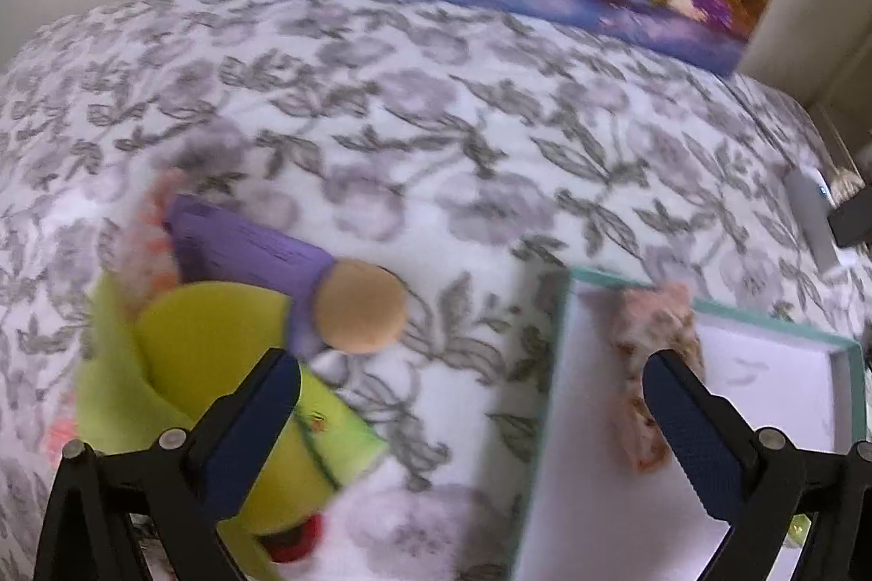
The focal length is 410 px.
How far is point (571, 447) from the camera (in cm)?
19.0
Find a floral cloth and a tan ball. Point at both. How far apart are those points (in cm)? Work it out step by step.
Floral cloth: at (472, 152), depth ≈ 27.9 cm
Tan ball: at (362, 305), depth ≈ 20.1 cm
Offset in the image plane ≈ 10.9 cm
Depth offset = 27.9 - 20.1 = 7.8 cm
Distance = sqrt(offset in the image plane^2 + depth offset^2) = sqrt(10.9^2 + 7.8^2) = 13.4 cm
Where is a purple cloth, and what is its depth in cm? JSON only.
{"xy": [214, 242], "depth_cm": 17.3}
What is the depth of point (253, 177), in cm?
24.4
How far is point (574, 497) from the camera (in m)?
0.18
